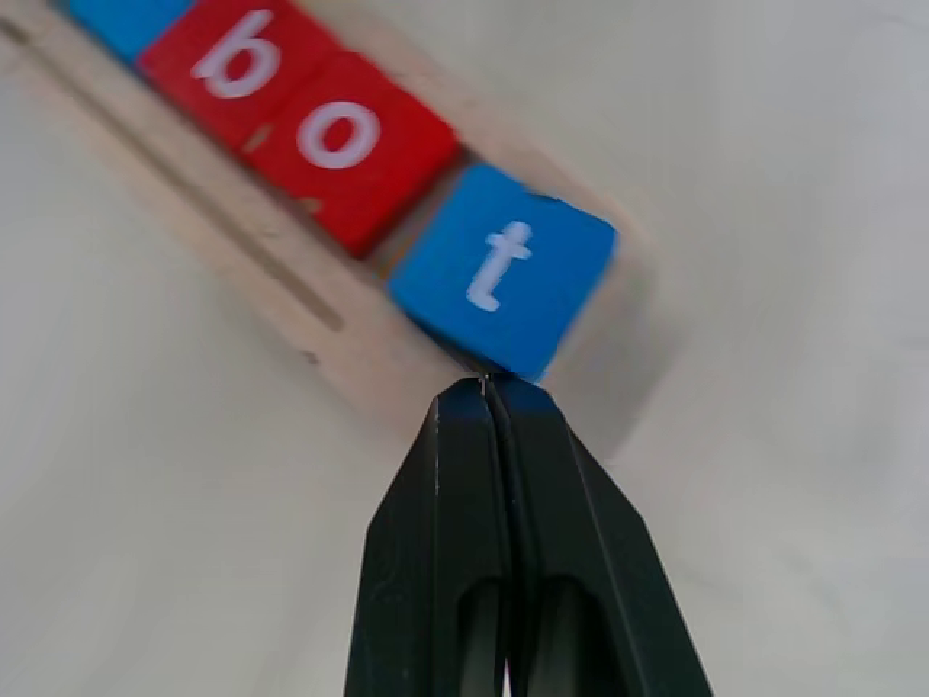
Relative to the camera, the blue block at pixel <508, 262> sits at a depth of 102 millimeters.
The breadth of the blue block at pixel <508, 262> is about 31 millimeters.
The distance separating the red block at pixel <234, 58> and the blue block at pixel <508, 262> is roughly 72 millimeters.
